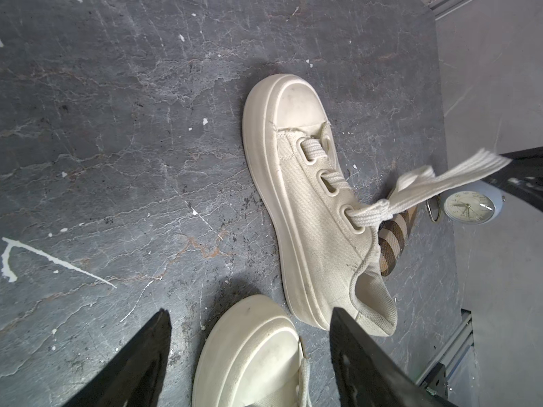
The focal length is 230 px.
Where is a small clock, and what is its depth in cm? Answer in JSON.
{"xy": [472, 203], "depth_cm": 42.9}
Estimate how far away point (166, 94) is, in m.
0.191
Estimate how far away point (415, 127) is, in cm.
45.8
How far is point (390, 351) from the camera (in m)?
0.369
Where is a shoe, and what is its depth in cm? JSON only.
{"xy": [252, 367], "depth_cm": 16.8}
